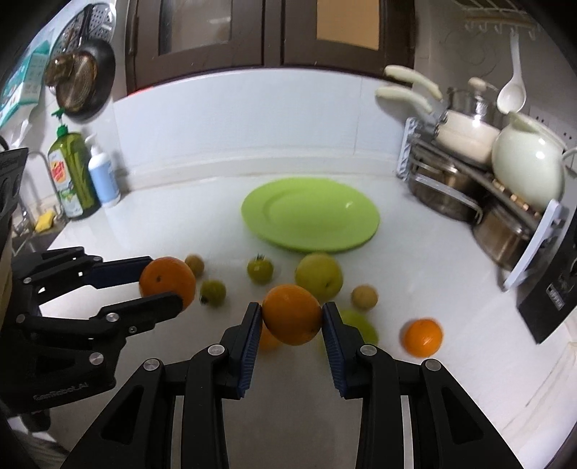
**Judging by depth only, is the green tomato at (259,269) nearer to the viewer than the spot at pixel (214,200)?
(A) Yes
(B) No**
A

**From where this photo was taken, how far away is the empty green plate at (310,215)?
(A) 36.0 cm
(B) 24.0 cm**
A

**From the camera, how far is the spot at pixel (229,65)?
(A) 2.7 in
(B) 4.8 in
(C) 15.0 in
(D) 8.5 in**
C

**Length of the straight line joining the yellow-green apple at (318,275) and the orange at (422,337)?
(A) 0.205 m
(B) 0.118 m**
B

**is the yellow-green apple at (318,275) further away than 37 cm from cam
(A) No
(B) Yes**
A

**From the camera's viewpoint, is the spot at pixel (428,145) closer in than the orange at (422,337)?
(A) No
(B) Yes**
A

